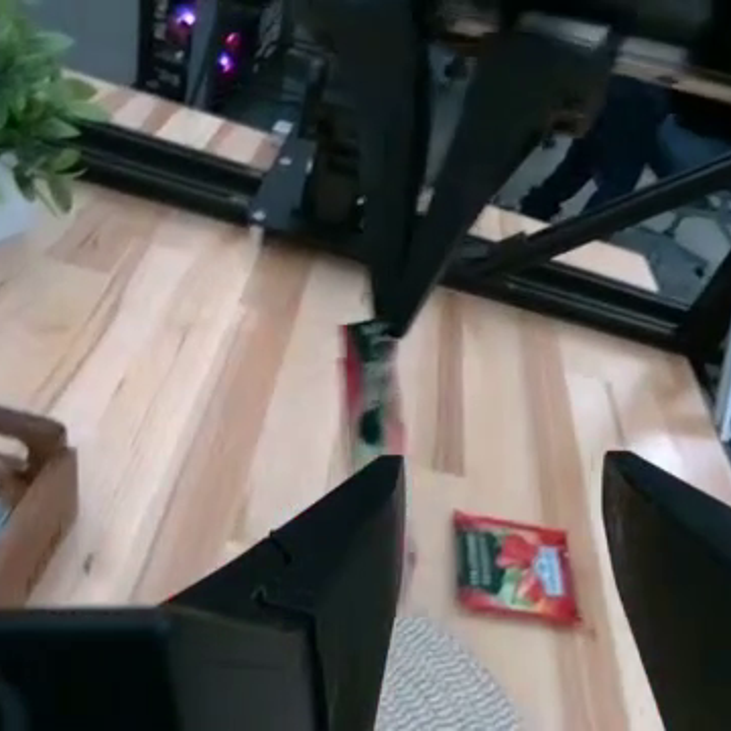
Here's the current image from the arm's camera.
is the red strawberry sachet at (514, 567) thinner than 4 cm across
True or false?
False.

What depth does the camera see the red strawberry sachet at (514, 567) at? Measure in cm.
Its depth is about 38.1 cm.

